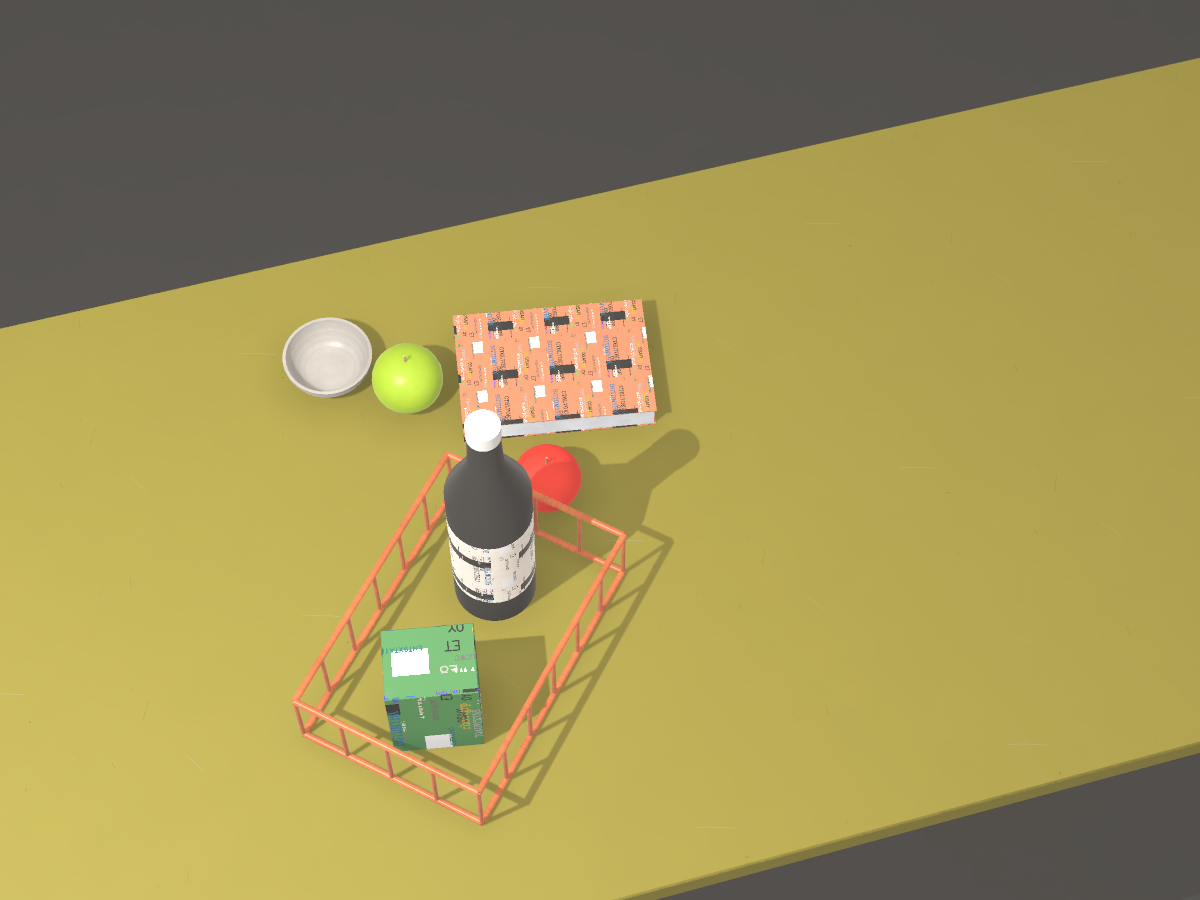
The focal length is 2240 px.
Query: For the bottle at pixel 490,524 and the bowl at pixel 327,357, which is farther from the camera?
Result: the bowl
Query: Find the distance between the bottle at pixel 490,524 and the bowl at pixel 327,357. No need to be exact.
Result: about 0.4 m
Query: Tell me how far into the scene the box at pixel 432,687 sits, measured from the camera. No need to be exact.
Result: about 1.9 m
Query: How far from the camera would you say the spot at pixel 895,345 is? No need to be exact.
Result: about 2.2 m
